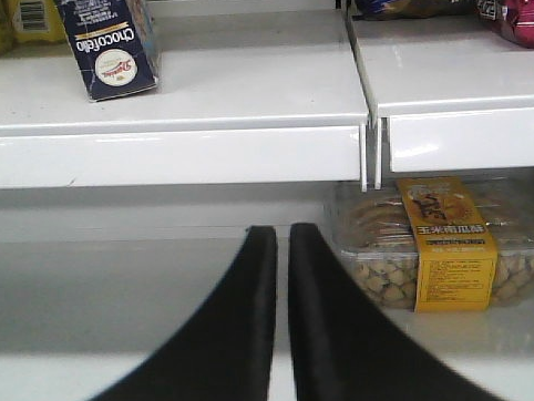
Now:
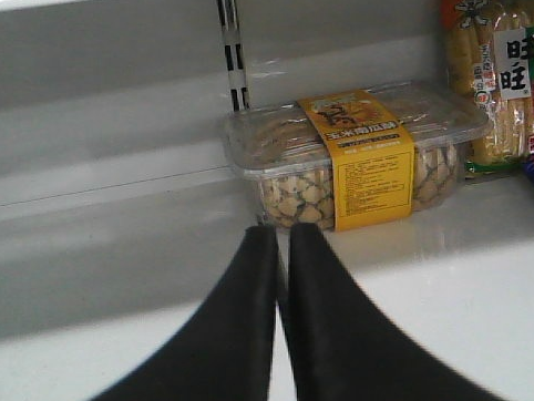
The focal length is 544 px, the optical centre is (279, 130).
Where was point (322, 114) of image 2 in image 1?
[417, 203]
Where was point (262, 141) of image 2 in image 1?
[359, 220]
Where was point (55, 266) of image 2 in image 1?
[175, 294]
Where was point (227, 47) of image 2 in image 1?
hidden
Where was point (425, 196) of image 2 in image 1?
[504, 295]
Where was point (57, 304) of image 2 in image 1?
[174, 330]
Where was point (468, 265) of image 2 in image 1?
[532, 373]
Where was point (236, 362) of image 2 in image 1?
on the gripper
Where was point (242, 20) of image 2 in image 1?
hidden
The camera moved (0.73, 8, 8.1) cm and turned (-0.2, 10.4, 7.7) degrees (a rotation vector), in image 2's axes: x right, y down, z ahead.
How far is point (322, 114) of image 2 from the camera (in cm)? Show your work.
Match in image 1: (417, 203)
Lens distortion: small
Without the rotation = (417, 203) rotated by (0.2, -10.4, -7.7) degrees = (324, 187)
Disparity in y = 187 − 114 = 73 px
Pixels from centre = 187 − 130 = 57 px
Depth = (focal length × move down − pixels from centre × move ahead) / disparity = (544 × 8 − 57 × 8.1) / 73 = (4352 − 461.7) / 73 = 3890.3 / 73 = 53.3 cm
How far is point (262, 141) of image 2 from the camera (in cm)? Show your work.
Match in image 1: (359, 220)
Lens distortion: small
Without the rotation = (359, 220) rotated by (0.2, -10.4, -7.7) degrees = (271, 212)
Disparity in y = 212 − 141 = 71 px
Pixels from centre = 212 − 130 = 82 px
Depth = (focal length × move down − pixels from centre × move ahead) / disparity = (544 × 8 − 82 × 8.1) / 71 = (4352 − 664.2) / 71 = 3687.8 / 71 = 51.9 cm
